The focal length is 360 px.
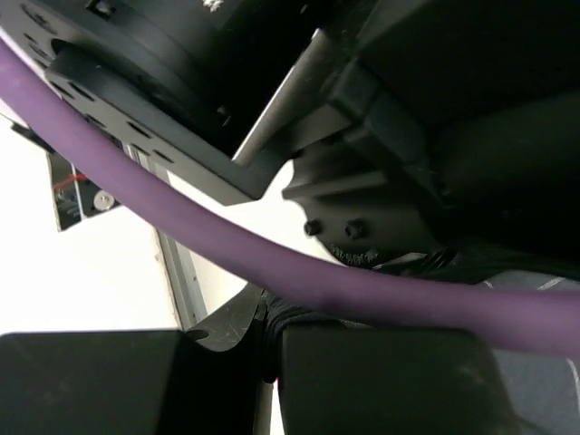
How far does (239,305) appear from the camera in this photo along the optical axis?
0.308 feet

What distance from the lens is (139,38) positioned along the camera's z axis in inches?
2.56

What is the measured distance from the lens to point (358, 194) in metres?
0.090

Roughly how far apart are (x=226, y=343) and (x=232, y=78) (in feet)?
0.182

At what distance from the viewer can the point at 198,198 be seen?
46.0 centimetres

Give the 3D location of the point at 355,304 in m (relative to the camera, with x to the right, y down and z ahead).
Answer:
(0.011, 0.014, 0.061)

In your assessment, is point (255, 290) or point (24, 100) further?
point (255, 290)

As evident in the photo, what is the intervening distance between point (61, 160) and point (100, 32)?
1.775 feet

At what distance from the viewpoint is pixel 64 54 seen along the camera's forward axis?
7.3 cm

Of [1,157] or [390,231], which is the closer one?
[390,231]

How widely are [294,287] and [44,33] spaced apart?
7.2 centimetres

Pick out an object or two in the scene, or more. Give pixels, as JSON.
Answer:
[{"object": "purple cable", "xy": [272, 263]}]

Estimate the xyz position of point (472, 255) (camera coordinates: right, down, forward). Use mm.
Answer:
(38, 7, 74)

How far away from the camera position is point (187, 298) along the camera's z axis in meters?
0.427

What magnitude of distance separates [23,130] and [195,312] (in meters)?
0.280

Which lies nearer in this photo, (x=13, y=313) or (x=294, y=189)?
(x=294, y=189)

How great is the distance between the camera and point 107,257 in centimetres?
45.6

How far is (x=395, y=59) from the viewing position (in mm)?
54
